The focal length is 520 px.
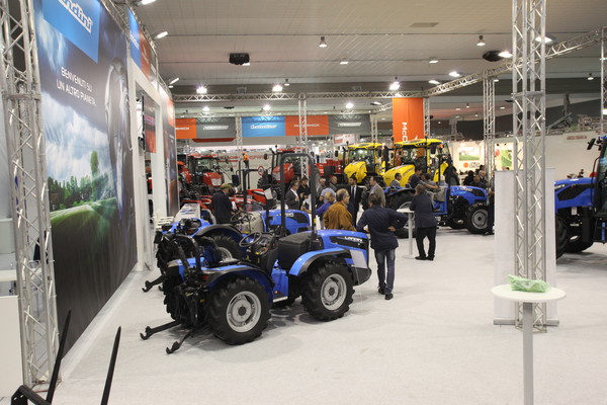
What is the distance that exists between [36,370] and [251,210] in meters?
6.62

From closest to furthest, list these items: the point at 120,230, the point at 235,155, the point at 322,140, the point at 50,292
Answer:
the point at 50,292 → the point at 120,230 → the point at 235,155 → the point at 322,140

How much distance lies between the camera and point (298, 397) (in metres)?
3.55

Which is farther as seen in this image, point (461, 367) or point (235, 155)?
point (235, 155)

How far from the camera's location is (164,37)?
489 inches

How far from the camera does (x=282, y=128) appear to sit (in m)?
22.2

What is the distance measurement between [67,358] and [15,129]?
6.63 ft

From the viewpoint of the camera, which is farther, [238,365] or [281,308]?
[281,308]

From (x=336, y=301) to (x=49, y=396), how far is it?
376 centimetres

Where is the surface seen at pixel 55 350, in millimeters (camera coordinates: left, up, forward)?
(1854, -1106, 3861)

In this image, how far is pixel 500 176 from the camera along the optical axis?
5.00 m

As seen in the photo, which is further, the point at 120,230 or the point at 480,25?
the point at 480,25

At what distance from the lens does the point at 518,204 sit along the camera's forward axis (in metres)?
4.86

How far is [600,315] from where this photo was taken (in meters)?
5.26

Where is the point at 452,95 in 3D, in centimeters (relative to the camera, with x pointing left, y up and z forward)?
(-653, 467, 2266)

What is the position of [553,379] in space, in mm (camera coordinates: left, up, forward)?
(-1814, -1279, 3748)

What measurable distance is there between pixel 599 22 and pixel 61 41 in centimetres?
1239

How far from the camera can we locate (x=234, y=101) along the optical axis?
21.1 m

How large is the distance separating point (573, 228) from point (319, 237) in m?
4.82

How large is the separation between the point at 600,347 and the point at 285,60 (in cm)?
1281

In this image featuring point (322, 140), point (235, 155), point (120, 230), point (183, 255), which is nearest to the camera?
point (183, 255)

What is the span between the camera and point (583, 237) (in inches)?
303

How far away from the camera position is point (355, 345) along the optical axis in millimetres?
4559
